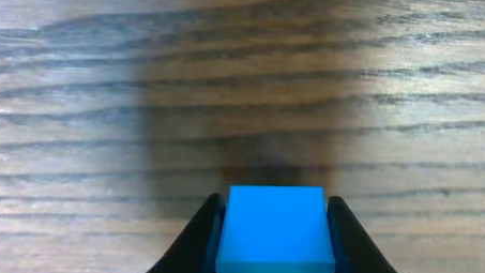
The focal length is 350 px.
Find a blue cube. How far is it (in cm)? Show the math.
Pixel: (276, 258)
Edge pixels: (221, 241), (330, 241)
Size in the image = 330 - 221 = 109 px
Physical size ~ 2.3 cm
Depth = focal length * physical size / size in the image = 350 * 2.3 / 109 = 7.4 cm
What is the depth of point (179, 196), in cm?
10.5
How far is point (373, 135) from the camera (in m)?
0.10
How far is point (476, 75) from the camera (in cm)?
8.7
